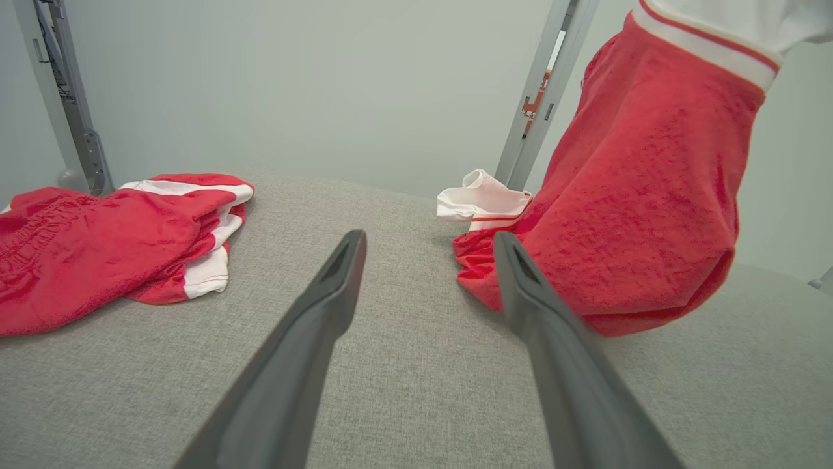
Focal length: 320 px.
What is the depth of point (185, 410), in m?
0.170
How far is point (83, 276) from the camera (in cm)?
20.6
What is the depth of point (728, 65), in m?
0.157
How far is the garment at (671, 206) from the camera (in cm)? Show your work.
Actual span ≈ 12.5 cm
Endpoints: (568, 128), (733, 253)
Apparent span = √((733 − 568)² + (253 − 128)²) = 207 px
Depth = focal length × actual span ÷ apparent span = 320 × 12.5 ÷ 207 = 19.3 cm
